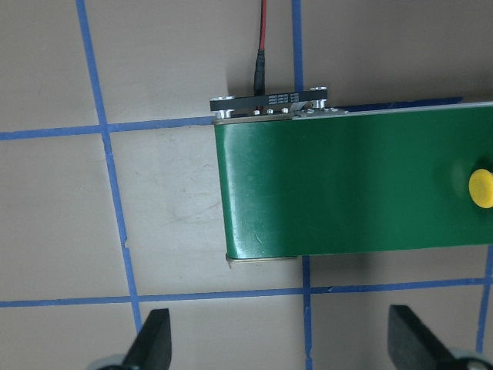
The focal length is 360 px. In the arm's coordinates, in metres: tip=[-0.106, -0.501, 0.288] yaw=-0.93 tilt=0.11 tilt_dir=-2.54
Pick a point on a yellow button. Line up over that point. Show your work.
Yellow button: at (481, 177)
Going straight down, the gripper lands at: (262, 193)
Gap right in the image ≈ 0.219 m
Gap up in the image ≈ 0.015 m
Image right, in the arm's axes = (cos(yaw), sin(yaw)) = (cos(-0.93), sin(-0.93)) = (0.598, -0.802)
Image up, in the arm's axes = (-sin(yaw), cos(yaw)) = (0.802, 0.598)
Move = gap right · image right + gap up · image up = 0.219 · (0.598, -0.802) + 0.015 · (0.802, 0.598) = (0.143, -0.167) m
New position = tip + move = (-0.106, -0.501) + (0.143, -0.167) = (0.037, -0.668) m
Distance to move = √(0.143² + (-0.167)²) = 0.220 m
Lined up to begin with (within 0.02 m)? 0.220 ≥ 0.02, so no
